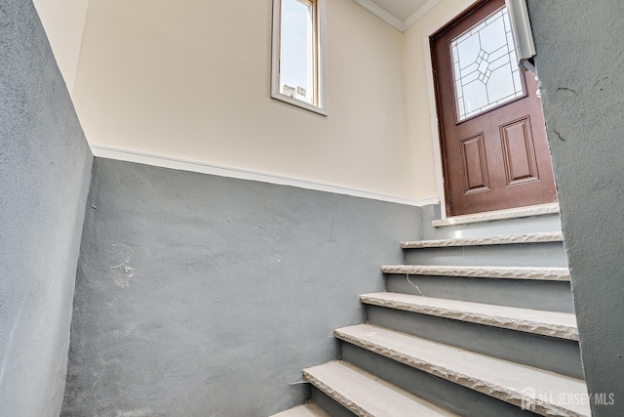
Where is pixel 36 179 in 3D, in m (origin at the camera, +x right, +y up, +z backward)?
(-0.57, 0.06, -0.56)

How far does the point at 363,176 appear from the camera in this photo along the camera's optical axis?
2098 millimetres

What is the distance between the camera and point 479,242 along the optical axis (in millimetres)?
1531

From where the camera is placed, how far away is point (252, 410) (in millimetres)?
1266

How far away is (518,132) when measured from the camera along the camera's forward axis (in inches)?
77.6

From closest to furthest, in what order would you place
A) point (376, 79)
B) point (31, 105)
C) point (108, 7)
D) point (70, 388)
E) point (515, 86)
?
1. point (31, 105)
2. point (70, 388)
3. point (108, 7)
4. point (515, 86)
5. point (376, 79)

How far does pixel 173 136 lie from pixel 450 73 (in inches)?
92.4

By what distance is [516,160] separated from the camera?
1964mm

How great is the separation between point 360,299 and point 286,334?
0.52 m

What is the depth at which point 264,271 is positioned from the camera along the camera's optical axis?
1.40 meters

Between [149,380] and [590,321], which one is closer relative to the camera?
[590,321]

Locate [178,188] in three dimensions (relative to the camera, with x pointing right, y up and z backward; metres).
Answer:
(-0.61, 0.09, -1.25)

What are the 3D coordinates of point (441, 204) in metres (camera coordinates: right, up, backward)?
(1.06, 0.03, -2.22)

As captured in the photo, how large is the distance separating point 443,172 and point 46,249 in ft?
7.95

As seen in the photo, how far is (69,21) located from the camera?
3.28 ft

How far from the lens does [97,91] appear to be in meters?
1.24

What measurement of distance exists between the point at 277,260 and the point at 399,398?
806mm

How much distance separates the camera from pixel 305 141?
184cm

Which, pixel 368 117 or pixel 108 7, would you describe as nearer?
pixel 108 7

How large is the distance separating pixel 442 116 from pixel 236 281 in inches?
86.8

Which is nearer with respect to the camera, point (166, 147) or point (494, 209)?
point (166, 147)

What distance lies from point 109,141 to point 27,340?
91cm

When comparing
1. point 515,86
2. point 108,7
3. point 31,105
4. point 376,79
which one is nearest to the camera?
point 31,105
